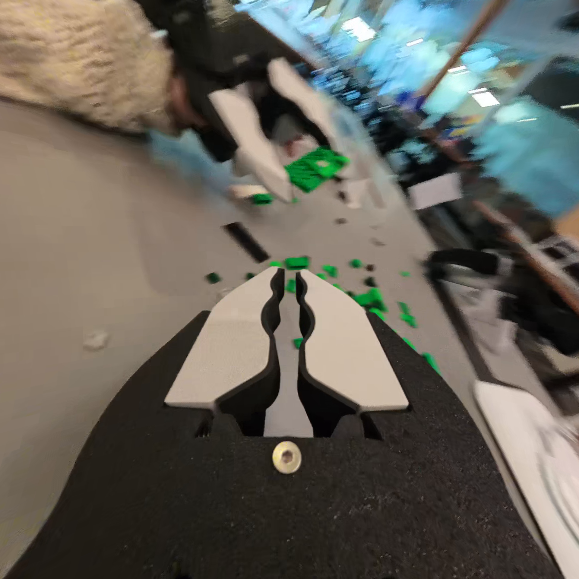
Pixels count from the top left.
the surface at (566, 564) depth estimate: 0.2 m.
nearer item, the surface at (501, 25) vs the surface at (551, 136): The surface at (551, 136).
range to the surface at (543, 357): 2.7 m.
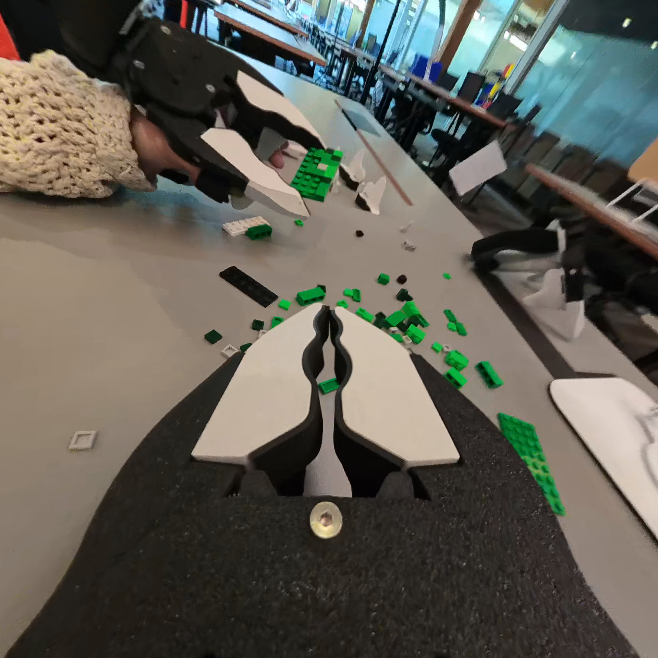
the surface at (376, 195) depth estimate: 0.5 m.
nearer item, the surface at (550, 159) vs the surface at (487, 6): The surface at (550, 159).
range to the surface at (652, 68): 2.9 m.
